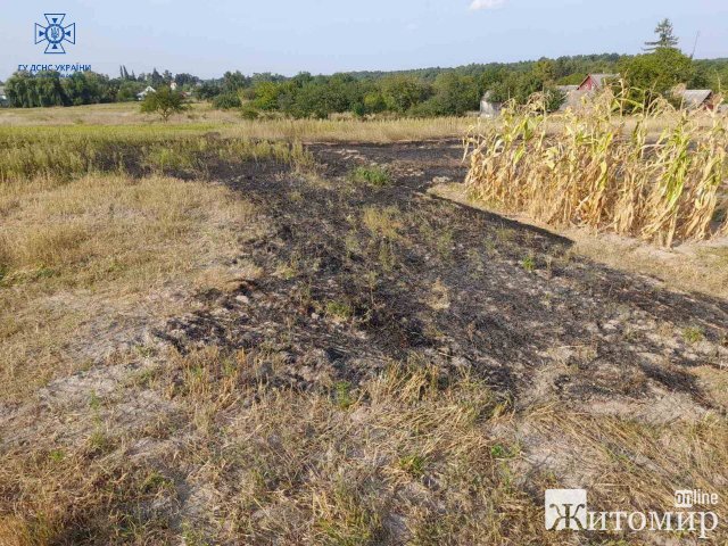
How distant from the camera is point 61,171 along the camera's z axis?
8602 mm

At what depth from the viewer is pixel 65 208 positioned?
6.39m

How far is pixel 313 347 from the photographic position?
327cm

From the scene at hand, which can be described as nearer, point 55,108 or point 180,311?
point 180,311

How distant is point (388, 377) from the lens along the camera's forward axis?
289 centimetres

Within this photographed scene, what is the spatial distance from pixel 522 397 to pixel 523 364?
1.24 ft

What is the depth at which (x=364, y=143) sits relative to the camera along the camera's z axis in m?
13.9

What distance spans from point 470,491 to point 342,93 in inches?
1417

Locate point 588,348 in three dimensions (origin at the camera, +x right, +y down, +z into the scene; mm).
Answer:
(1618, 545, 3312)

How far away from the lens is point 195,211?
657cm

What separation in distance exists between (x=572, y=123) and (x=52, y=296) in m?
6.12

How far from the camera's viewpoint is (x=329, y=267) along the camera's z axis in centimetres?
467

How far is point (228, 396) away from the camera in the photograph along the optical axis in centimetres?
272

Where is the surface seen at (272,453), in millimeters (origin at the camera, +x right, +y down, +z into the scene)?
(-469, 923, 2354)

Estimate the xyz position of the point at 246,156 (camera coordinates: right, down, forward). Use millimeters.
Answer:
(-2652, -2627, 10359)

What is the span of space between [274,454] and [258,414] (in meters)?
0.32

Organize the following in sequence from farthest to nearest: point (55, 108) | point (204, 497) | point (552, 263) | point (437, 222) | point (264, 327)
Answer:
point (55, 108), point (437, 222), point (552, 263), point (264, 327), point (204, 497)

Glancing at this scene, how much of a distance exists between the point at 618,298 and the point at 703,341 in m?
0.74

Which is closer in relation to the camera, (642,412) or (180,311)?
(642,412)

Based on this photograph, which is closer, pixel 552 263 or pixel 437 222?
pixel 552 263

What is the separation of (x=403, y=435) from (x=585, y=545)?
944 mm

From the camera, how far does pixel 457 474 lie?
7.36ft

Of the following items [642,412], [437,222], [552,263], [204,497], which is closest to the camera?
[204,497]
